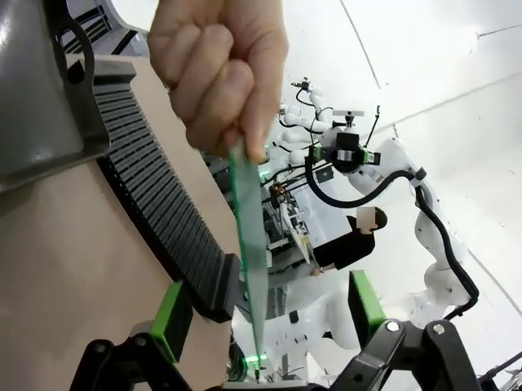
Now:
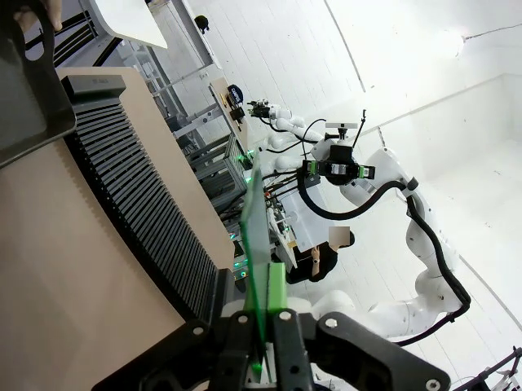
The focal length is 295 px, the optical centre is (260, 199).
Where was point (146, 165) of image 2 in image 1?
[155, 149]
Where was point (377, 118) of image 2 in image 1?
[391, 115]
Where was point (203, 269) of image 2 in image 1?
[209, 252]
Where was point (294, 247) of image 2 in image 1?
[307, 242]
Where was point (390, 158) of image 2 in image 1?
[398, 147]
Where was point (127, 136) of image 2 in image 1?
[137, 120]
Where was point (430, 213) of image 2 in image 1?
[438, 204]
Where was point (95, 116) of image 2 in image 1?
[106, 100]
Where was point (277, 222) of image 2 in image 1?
[290, 217]
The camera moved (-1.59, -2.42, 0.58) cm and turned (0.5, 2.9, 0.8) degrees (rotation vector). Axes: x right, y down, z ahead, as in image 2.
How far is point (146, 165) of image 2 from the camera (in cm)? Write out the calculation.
In image 1: (155, 149)
Lens distortion: too large to triangulate
Estimated depth ≈ 50.6 cm
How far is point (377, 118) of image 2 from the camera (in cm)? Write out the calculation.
In image 1: (391, 115)
Lens distortion: too large to triangulate
Estimated depth ≈ 405.2 cm
